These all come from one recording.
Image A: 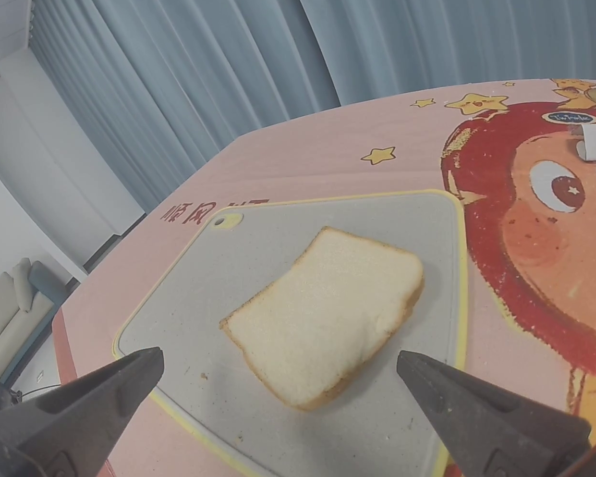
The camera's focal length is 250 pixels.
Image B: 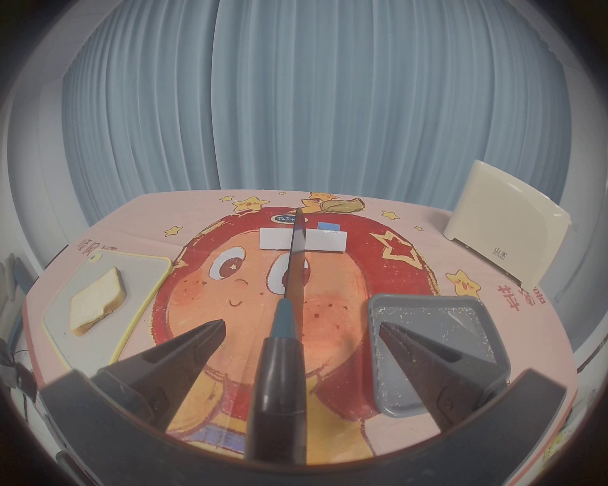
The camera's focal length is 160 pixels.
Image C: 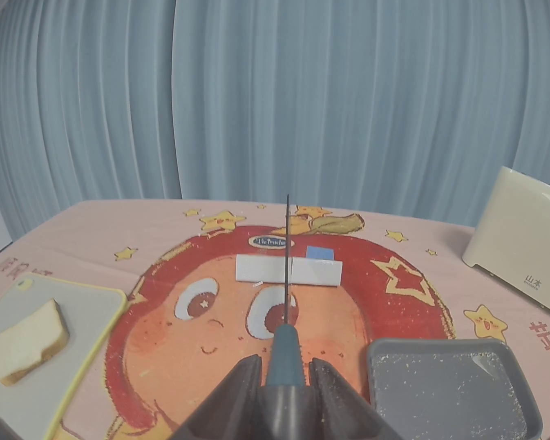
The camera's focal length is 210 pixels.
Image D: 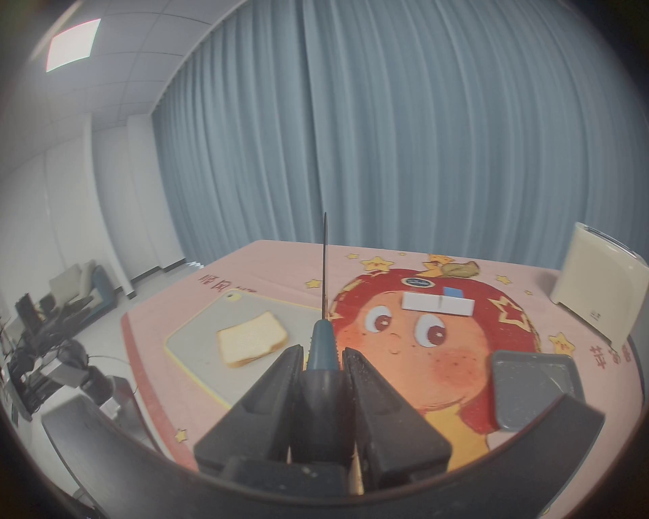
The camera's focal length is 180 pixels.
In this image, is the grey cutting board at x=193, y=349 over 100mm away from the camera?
Yes.

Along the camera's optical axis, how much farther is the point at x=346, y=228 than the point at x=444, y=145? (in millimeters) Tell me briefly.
Just about 435mm.

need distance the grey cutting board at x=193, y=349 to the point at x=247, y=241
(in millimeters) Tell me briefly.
About 1500mm, straight-line.

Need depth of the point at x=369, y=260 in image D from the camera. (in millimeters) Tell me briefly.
About 448mm.

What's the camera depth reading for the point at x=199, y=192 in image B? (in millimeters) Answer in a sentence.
The camera is 419mm from the point at x=199, y=192 in image B.

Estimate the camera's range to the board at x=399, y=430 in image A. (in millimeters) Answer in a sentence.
The board at x=399, y=430 in image A sits about 80mm away.

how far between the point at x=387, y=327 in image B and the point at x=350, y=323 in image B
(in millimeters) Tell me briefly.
Roughly 55mm in a straight line.

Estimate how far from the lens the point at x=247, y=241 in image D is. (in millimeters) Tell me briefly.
1589mm from the camera.

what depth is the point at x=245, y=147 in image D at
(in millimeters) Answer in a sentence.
I'd estimate 1139mm.

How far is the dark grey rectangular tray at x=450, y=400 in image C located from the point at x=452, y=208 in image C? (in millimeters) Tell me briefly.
~1078mm

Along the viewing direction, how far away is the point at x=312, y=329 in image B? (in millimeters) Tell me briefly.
Close to 132mm.

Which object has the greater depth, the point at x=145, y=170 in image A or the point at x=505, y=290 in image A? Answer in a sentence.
The farther one is the point at x=145, y=170 in image A.

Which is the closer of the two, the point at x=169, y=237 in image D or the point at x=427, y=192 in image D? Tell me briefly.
The point at x=427, y=192 in image D, I think.

